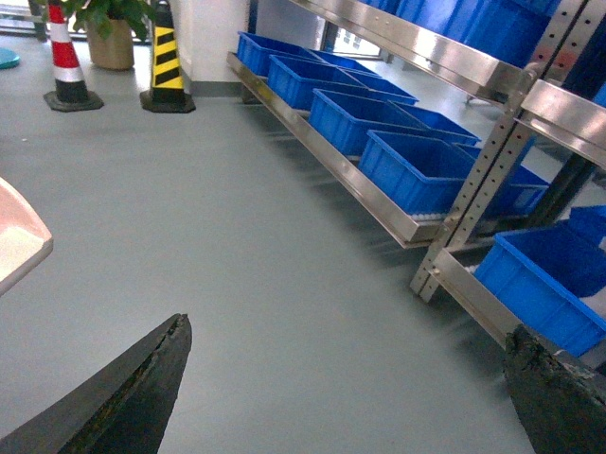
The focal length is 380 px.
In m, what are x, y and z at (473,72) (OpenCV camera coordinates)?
(0.455, -0.448, 1.035)

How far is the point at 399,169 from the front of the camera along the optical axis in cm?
139.5

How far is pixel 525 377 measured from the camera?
0.291ft

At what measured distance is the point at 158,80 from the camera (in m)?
2.447

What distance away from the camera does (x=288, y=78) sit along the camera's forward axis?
1.963m

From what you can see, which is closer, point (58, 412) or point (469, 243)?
point (58, 412)

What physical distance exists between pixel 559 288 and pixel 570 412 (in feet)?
3.530

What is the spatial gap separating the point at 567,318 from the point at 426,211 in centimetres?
58.3

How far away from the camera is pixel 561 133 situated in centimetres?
89.7

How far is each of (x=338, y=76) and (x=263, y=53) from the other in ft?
1.550

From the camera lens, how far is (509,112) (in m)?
1.087

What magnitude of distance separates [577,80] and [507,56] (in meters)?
0.211

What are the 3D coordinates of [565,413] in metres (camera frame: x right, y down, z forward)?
(0.052, 0.037, 0.077)

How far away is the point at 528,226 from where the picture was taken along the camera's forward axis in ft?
5.600

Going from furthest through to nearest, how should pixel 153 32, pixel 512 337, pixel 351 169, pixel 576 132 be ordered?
pixel 153 32 > pixel 351 169 > pixel 576 132 > pixel 512 337

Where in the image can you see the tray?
[19,241]

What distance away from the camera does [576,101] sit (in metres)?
0.852

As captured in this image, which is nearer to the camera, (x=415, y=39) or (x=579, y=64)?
(x=579, y=64)
